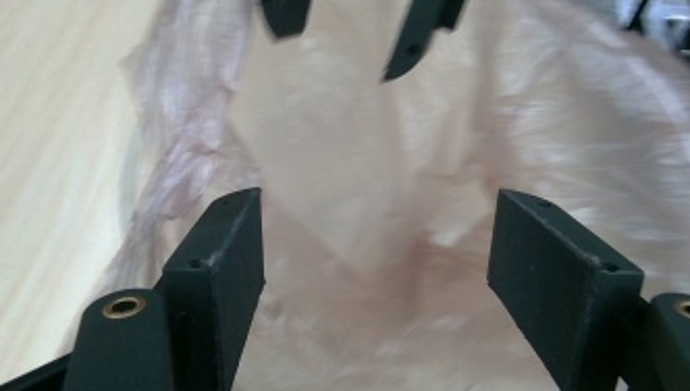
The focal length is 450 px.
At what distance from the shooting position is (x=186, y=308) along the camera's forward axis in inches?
2.83

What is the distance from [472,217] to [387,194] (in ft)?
0.181

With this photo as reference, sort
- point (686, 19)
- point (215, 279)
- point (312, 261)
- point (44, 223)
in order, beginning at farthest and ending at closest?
point (686, 19) → point (44, 223) → point (312, 261) → point (215, 279)

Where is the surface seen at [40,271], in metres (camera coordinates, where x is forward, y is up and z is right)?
(0.284, -0.048, -0.194)

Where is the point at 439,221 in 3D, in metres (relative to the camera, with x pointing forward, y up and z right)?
(0.280, -0.016, 0.058)

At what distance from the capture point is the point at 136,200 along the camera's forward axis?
306 mm

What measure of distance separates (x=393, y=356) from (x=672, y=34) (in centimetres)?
147.6

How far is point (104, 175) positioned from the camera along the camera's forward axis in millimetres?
318

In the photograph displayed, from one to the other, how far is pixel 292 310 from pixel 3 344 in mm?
172

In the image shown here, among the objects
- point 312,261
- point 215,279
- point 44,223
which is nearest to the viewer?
point 215,279

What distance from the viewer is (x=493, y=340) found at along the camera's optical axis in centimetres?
24.3

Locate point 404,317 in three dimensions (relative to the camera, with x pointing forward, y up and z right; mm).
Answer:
(257, -69, 34)

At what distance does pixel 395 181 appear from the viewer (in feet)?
0.972

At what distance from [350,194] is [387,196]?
0.081 feet

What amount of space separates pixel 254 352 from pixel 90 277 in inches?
4.69

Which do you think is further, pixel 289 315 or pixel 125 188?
pixel 125 188

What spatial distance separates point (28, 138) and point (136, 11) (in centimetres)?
14.9

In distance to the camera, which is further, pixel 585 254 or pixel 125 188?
pixel 125 188

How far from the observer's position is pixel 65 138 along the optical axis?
33.5 cm

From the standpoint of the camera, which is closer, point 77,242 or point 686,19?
point 77,242

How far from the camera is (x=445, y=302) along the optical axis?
25.7 centimetres

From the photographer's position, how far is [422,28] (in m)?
0.122

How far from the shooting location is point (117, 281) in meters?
0.277
